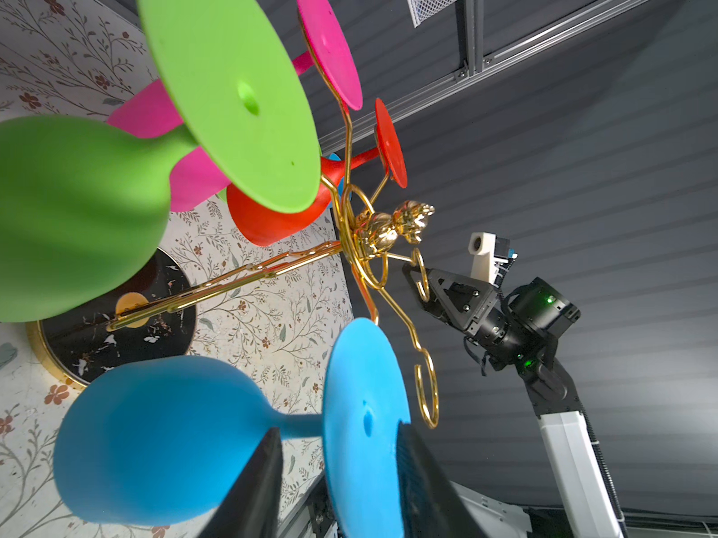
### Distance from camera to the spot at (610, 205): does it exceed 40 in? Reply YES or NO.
NO

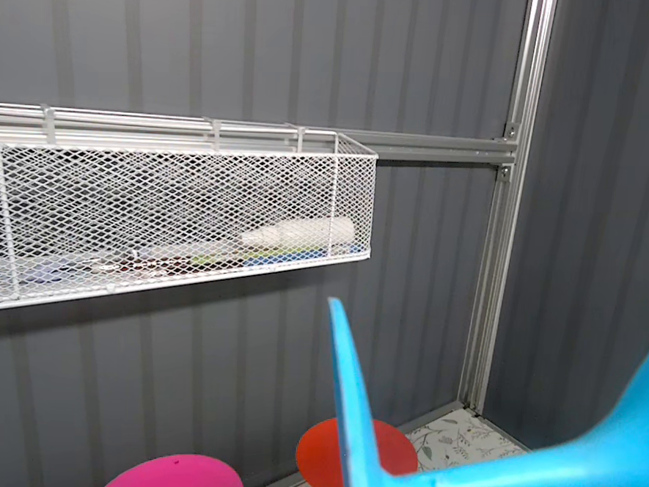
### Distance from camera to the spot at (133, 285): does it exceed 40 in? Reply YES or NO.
NO

